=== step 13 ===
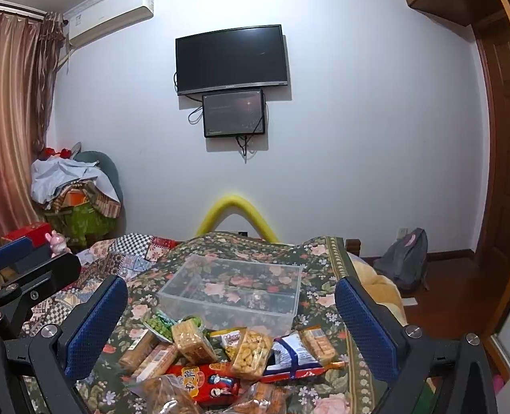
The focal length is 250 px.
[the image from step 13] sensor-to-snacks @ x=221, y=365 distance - 0.31m
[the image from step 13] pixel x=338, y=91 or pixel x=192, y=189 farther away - pixel x=192, y=189
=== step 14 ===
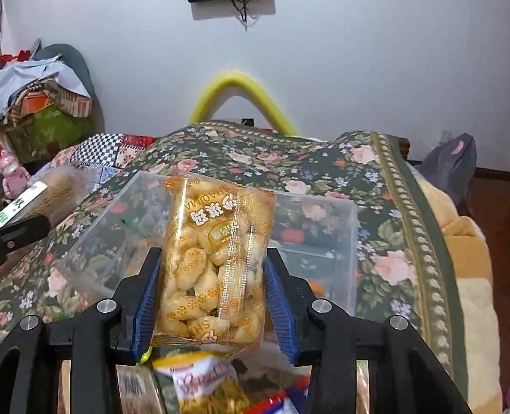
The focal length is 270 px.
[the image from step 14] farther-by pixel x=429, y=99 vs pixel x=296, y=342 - 1.08m
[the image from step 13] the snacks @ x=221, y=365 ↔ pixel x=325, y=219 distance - 1.46m
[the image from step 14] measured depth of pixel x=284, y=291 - 0.09m
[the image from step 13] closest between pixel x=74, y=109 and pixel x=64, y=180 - pixel x=64, y=180
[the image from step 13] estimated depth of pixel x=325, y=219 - 1.66m
